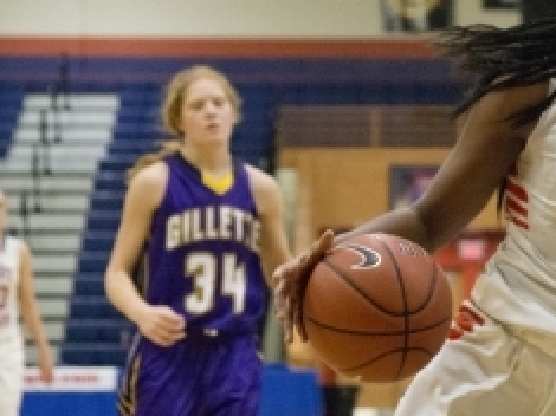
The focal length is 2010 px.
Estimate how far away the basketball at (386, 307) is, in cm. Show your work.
Endpoints: (302, 307), (452, 307)
Real span ~ 29.5 cm
Span in pixels = 452 - 302 = 150 px
Distance from the camera = focal length * real span / span in pixels = 2010 * 29.5 / 150 = 395.3 cm
